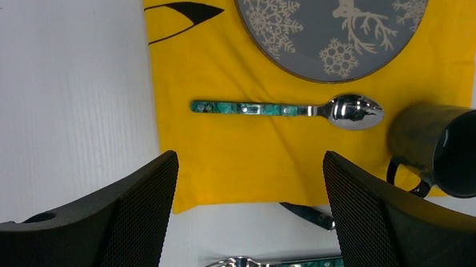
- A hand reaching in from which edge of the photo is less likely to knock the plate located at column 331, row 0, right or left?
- Left.
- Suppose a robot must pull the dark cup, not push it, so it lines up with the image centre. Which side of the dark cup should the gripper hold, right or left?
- Left.
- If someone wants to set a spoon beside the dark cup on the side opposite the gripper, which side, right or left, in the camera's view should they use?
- Right.
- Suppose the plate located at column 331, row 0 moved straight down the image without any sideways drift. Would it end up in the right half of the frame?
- Yes.
